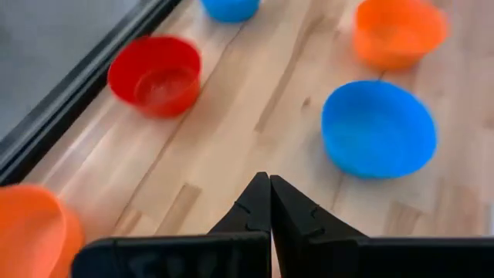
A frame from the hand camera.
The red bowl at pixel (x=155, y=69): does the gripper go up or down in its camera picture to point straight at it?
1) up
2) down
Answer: 1
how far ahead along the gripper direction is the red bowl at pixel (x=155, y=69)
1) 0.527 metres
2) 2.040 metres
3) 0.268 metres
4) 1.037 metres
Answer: 3
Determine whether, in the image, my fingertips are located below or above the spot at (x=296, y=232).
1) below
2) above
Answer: 2
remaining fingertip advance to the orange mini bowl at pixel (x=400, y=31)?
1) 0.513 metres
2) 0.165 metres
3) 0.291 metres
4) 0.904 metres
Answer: 3
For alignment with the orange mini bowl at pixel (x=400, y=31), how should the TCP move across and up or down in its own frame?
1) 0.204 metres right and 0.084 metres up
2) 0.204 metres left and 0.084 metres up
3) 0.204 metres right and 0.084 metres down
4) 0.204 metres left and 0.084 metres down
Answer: 1
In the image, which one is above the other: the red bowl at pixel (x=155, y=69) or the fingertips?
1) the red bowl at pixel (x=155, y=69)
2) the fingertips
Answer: 1
